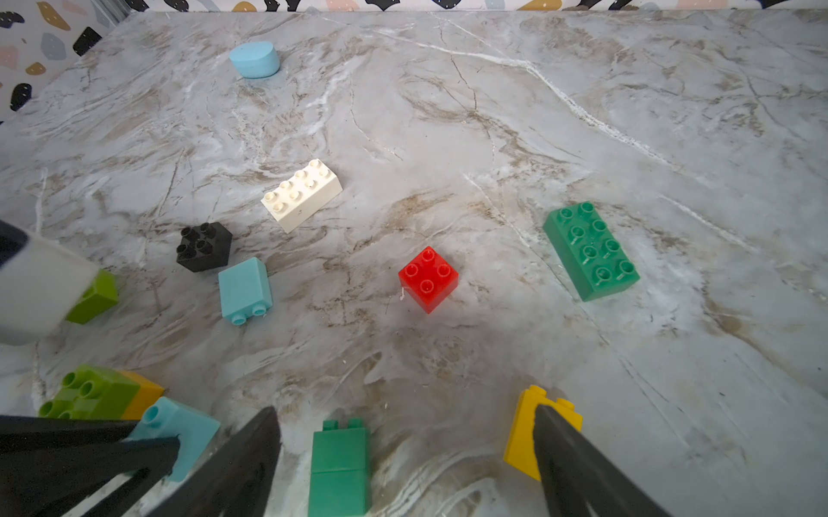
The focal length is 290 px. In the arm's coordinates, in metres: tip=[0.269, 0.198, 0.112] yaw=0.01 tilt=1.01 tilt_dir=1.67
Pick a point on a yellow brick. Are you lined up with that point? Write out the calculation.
Yellow brick: at (522, 429)
Spot straight below the gripper: (430, 432)
Offset right in the image ≈ 0.053 m
Offset up in the image ≈ 0.001 m
Image right, in the arm's axes = (cos(yaw), sin(yaw)) = (cos(0.01), sin(0.01)) = (1.000, 0.010)
Image up, in the arm's axes = (-sin(yaw), cos(yaw)) = (-0.010, 1.000)
Move = offset right × image right + offset up × image up = 0.053 × (1.000, 0.010) + 0.001 × (-0.010, 1.000) = (0.053, 0.002) m
Target = tip + move = (0.269, 0.198) + (0.053, 0.002) = (0.322, 0.200) m
Distance to move = √(0.053² + 0.002²) = 0.053 m
Lined up (within 0.02 m)? 0.053 ≥ 0.02, so no
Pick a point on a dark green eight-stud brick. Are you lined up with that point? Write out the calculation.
Dark green eight-stud brick: at (591, 251)
Spot straight below the gripper: (430, 432)
Offset right in the image ≈ 0.115 m
Offset up in the image ≈ 0.102 m
Image right, in the arm's axes = (cos(yaw), sin(yaw)) = (cos(0.01), sin(0.01)) = (1.000, 0.010)
Image up, in the arm's axes = (-sin(yaw), cos(yaw)) = (-0.010, 1.000)
Move = offset right × image right + offset up × image up = 0.115 × (1.000, 0.010) + 0.102 × (-0.010, 1.000) = (0.114, 0.103) m
Target = tip + move = (0.269, 0.198) + (0.114, 0.103) = (0.383, 0.301) m
Distance to move = √(0.114² + 0.103²) = 0.154 m
Lined up (within 0.02 m)? 0.154 ≥ 0.02, so no
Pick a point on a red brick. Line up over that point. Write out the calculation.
Red brick: at (427, 277)
Spot straight below the gripper: (430, 432)
Offset right in the image ≈ 0.002 m
Offset up in the image ≈ 0.089 m
Image right, in the arm's axes = (cos(yaw), sin(yaw)) = (cos(0.01), sin(0.01)) = (1.000, 0.010)
Image up, in the arm's axes = (-sin(yaw), cos(yaw)) = (-0.010, 1.000)
Move = offset right × image right + offset up × image up = 0.002 × (1.000, 0.010) + 0.089 × (-0.010, 1.000) = (0.001, 0.089) m
Target = tip + move = (0.269, 0.198) + (0.001, 0.089) = (0.270, 0.287) m
Distance to move = √(0.001² + 0.089²) = 0.089 m
Lined up before moving (within 0.02 m)? 0.089 ≥ 0.02, so no
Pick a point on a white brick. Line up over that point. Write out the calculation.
White brick: at (303, 194)
Spot straight below the gripper: (430, 432)
Offset right in the image ≈ -0.104 m
Offset up in the image ≈ 0.169 m
Image right, in the arm's axes = (cos(yaw), sin(yaw)) = (cos(0.01), sin(0.01)) = (1.000, 0.010)
Image up, in the arm's axes = (-sin(yaw), cos(yaw)) = (-0.010, 1.000)
Move = offset right × image right + offset up × image up = -0.104 × (1.000, 0.010) + 0.169 × (-0.010, 1.000) = (-0.106, 0.168) m
Target = tip + move = (0.269, 0.198) + (-0.106, 0.168) = (0.163, 0.366) m
Distance to move = √((-0.106)² + 0.168²) = 0.199 m
Lined up before moving (within 0.02 m)? 0.199 ≥ 0.02, so no
